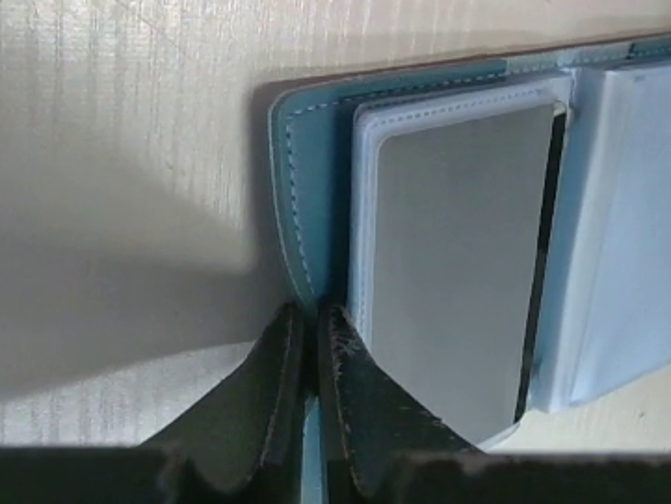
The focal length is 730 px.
(1) Give me the range from the camera to the spot at pixel (184, 79).
[A] 7.8 inches
[B] 4.8 inches
[C] 12.6 inches
Solution: [B] 4.8 inches
(2) What's the camera depth reading for the spot at pixel (229, 266)?
[A] 5.7 inches
[B] 3.6 inches
Solution: [A] 5.7 inches
(3) Please tell me the depth of the spot at pixel (525, 173) as seen from the camera.
[A] 6.9 inches
[B] 22.2 inches
[C] 12.4 inches
Solution: [A] 6.9 inches
(4) Please tell me the depth of the spot at pixel (4, 240) as seen from the camera.
[A] 4.6 inches
[B] 2.2 inches
Solution: [A] 4.6 inches
(5) Which is closer: the spot at pixel (25, 140), the spot at pixel (394, 84)?
[A] the spot at pixel (394, 84)
[B] the spot at pixel (25, 140)
Solution: [B] the spot at pixel (25, 140)
(6) How far does the spot at pixel (592, 106) lie from the point of view of this shot?
[A] 4.0 inches
[B] 7.0 inches
Solution: [B] 7.0 inches
